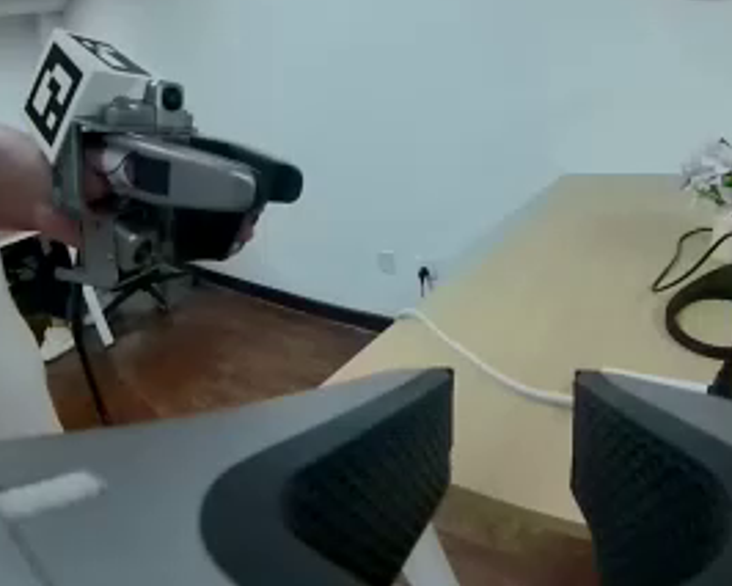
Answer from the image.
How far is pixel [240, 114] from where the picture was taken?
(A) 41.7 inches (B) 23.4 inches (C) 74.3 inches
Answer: C
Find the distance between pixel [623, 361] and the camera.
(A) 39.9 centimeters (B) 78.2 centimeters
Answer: A
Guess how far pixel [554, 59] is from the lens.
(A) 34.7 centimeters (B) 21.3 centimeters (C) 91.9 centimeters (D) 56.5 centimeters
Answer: C
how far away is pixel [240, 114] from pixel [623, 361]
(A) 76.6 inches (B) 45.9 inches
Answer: A
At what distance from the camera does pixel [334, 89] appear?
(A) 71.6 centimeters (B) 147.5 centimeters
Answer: B
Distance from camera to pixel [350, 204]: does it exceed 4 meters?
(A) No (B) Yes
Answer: A
